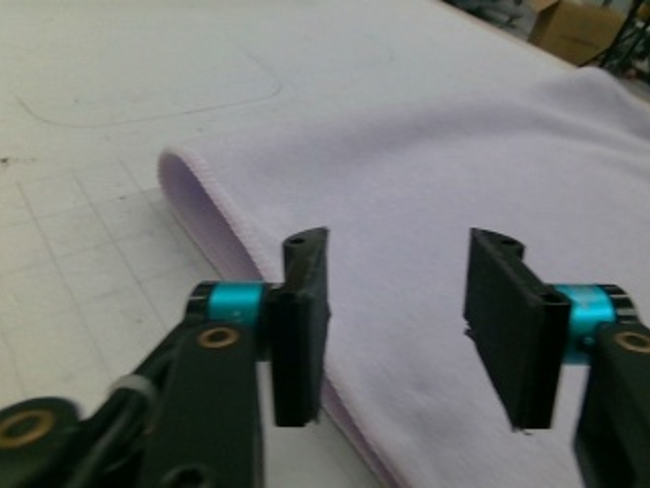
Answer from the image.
Question: I need the actual distance from the surface at [47, 308] to the surface at [464, 43], not the on-screen one.
Answer: 44 cm

Question: Which is the closer of the two, the surface at [393, 135] or the surface at [47, 308]?
Answer: The surface at [47, 308]

Question: Work out how far the surface at [236, 55] is from the camera's viewpoint.
Answer: 32 cm

Question: Compare the depth of the surface at [9, 295] and the surface at [464, 43]; which is closer to the camera?
Answer: The surface at [9, 295]

